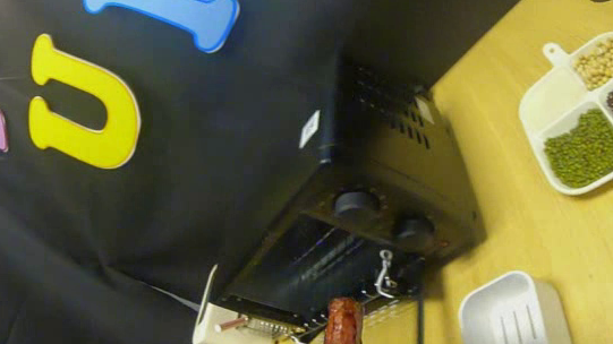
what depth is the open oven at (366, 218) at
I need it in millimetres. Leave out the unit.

290

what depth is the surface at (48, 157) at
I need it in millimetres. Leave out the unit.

741

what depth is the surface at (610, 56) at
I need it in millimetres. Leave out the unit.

217

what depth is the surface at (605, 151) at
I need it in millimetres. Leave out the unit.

210

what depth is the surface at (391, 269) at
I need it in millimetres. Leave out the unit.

349

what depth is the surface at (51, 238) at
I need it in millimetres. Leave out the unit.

844

